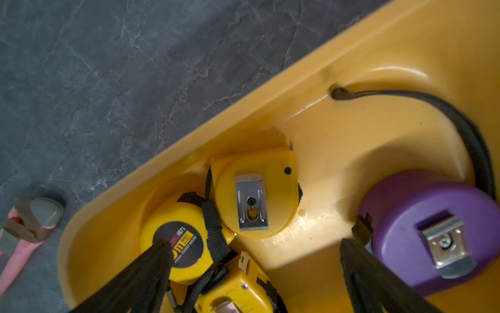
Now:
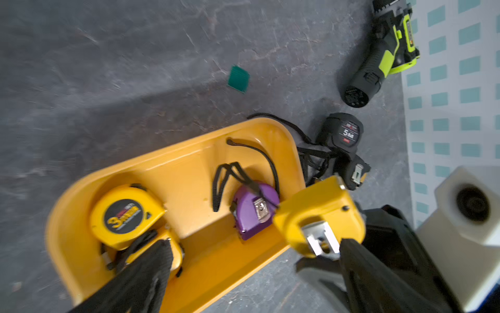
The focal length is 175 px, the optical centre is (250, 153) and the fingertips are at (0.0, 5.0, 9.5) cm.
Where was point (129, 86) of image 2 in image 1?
[150, 42]
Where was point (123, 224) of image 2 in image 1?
[179, 256]
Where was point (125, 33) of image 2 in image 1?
out of view
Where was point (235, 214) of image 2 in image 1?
[369, 248]
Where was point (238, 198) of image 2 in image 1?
[375, 217]
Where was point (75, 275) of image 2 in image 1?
out of view
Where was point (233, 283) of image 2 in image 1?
out of view
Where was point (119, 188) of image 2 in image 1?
[164, 205]
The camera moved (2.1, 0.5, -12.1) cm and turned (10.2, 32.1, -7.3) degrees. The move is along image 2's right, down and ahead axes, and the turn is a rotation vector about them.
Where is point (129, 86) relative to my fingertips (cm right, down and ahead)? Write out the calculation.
Match in image 1: (150, 42)
Lens distortion: small
With the camera's turn undone = (150, 42) rotated by (-10.2, -32.1, 7.3) degrees = (-6, 0)
Parallax in x = -6 - 129 = -135 px
Pixels from centre = -6 - 250 = -256 px
Depth = (focal length * move right - pixels from centre * move ahead) / parallax = (175 * 2.1 - (-256) * (-12.1)) / (-135) = (367.5 - 3097.6) / (-135) = -2730.1 / (-135) = 20.2 cm
Right of the camera: about -14.1 cm
Down from the camera: about -7.2 cm
Offset = (right, down, depth) - fingertips = (-14.1, -7.2, 20.2) - (0.0, 5.0, 9.5) = (-14.1, -12.2, 10.7) cm
Between the fingers? no
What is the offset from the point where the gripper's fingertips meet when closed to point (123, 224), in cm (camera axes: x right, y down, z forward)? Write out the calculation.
Match in image 1: (179, 256)
Lens distortion: small
With the camera's turn undone = (179, 256) rotated by (-10.2, -32.1, 7.3) degrees = (-70, 375)
Parallax in x = -70 - 123 = -193 px
Pixels from centre = -70 - 250 = -320 px
Depth = (focal length * move right - pixels from centre * move ahead) / parallax = (175 * 2.1 - (-320) * (-12.1)) / (-193) = (367.5 - 3872) / (-193) = -3504.5 / (-193) = 18.2 cm
Right of the camera: about -13.4 cm
Down from the camera: about 7.0 cm
Offset = (right, down, depth) - fingertips = (-13.4, 7.0, 18.2) - (0.0, 5.0, 9.5) = (-13.4, 2.0, 8.7) cm
Between the fingers? no
